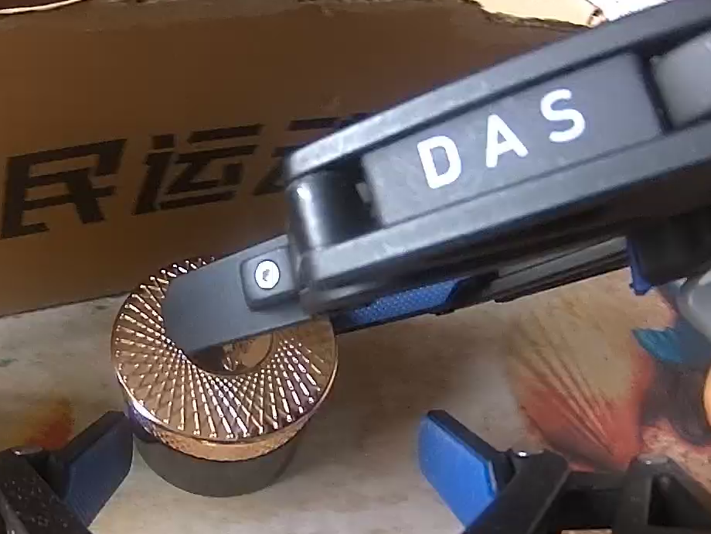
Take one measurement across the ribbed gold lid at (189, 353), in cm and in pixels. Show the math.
Actual span ~ 5.3 cm
Opposite edges: (115, 318), (312, 413)
Span in the image = sqrt((312 - 115)**2 + (413 - 318)**2) = 219 px
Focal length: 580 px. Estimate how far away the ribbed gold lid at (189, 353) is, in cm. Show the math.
Distance = focal length * actual span / span in the image = 580 * 5.3 / 219 = 14.0 cm
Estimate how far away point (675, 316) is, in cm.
24.4
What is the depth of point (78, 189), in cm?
15.9
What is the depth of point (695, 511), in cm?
7.0
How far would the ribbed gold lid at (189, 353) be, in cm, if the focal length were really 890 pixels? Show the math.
Distance = focal length * actual span / span in the image = 890 * 5.3 / 219 = 21.5 cm
